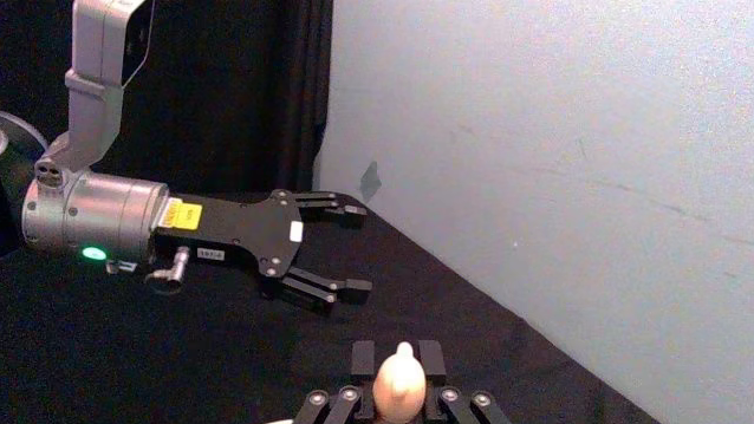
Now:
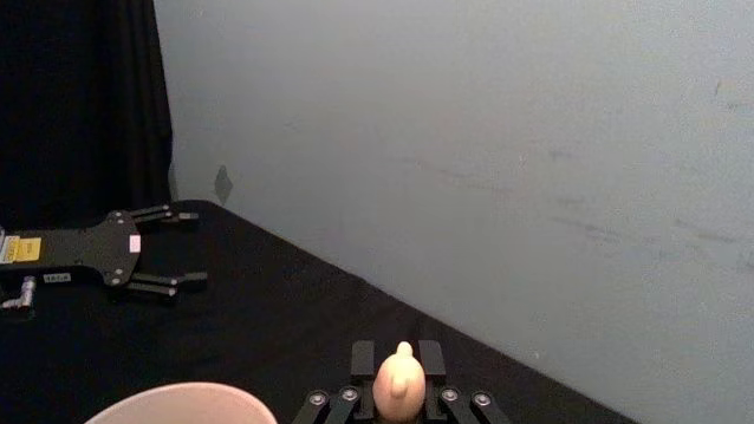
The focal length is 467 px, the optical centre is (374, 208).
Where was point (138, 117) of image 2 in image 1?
[297, 103]
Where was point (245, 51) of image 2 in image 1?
[423, 43]
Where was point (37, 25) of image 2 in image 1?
[223, 5]
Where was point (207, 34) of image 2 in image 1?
[382, 24]
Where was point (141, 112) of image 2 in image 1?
[300, 99]
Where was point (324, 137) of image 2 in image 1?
[505, 147]
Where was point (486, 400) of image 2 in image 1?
on the gripper
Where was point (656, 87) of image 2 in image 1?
out of view
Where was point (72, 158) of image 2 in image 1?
[231, 136]
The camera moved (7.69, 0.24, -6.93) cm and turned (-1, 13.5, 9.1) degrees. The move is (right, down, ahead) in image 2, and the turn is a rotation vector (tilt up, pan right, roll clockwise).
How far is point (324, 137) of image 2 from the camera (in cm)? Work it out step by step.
In image 1: (505, 147)
Lens distortion: small
Corrected for the turn = (505, 147) rotated by (1, -13.5, -9.1) degrees = (381, 130)
Shift in x = 381 - 324 = 57 px
Pixels from centre = 381 - 374 = 7 px
Depth = (focal length * move right - pixels from centre * move ahead) / shift = (467 * 7.69 - 7 * (-6.93)) / 57 = (3591.23 - (-48.51)) / 57 = 3639.74 / 57 = 63.9 cm
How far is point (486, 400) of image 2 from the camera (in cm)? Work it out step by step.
In image 1: it moves with the camera, so can't triangulate
Estimated depth ~ 13.4 cm
